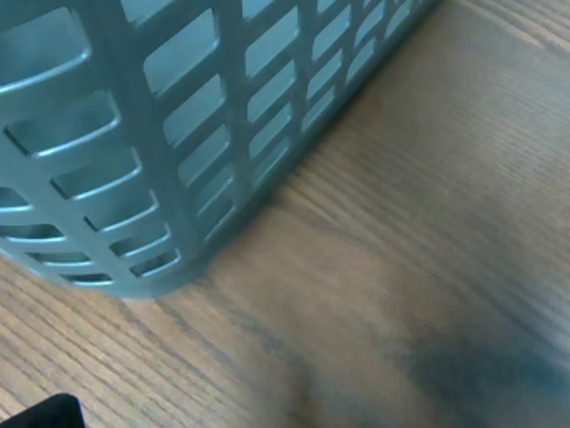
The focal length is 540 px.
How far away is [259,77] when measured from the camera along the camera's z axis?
0.586 feet

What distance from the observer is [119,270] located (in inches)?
8.36

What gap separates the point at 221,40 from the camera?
0.149m

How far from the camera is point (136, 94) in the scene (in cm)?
13.3

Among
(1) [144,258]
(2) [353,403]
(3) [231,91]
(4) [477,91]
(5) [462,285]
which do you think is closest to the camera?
(3) [231,91]

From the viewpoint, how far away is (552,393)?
225 mm

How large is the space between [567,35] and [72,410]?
351 mm

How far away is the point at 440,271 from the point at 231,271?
10.1 cm

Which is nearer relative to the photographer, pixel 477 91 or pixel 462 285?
pixel 462 285

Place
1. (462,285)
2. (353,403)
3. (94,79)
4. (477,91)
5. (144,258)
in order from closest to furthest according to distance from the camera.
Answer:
1. (94,79)
2. (144,258)
3. (353,403)
4. (462,285)
5. (477,91)

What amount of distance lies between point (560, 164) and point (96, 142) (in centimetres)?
24.5

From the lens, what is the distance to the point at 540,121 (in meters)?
0.299

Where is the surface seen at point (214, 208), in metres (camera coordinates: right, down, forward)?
(-0.027, -0.002, 0.217)

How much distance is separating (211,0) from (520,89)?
238 mm

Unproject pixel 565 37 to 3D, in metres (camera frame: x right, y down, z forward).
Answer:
(0.179, -0.112, 0.332)

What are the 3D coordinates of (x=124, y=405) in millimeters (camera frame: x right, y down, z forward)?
(-68, 82, 236)

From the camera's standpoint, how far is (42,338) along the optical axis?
0.253 metres

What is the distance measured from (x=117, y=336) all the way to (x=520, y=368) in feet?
0.597

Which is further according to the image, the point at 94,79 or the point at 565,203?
the point at 565,203

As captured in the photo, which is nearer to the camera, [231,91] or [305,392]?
[231,91]

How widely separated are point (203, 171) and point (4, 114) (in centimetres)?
7.2

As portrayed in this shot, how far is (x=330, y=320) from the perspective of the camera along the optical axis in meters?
0.249

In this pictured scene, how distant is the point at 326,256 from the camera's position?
0.265 meters
